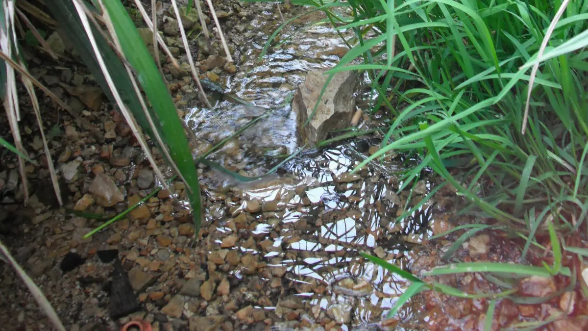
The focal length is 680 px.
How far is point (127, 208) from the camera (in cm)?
131.9
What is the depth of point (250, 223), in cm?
131.9
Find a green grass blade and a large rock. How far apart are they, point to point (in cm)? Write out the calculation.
Green grass blade: pixel (493, 269), depth: about 103.8 cm
Large rock: pixel (327, 106), depth: about 145.6 cm
Difference across the image: about 36.9 cm
Depth difference = 145.6 - 103.8 = 41.8 cm
Distance = sqrt(difference across the image^2 + depth difference^2) = sqrt(36.9^2 + 41.8^2) = 55.8 cm
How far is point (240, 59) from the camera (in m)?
1.693
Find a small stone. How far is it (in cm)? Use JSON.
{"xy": [105, 190], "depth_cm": 132.6}
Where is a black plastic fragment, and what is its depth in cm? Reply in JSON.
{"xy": [121, 293], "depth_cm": 118.5}
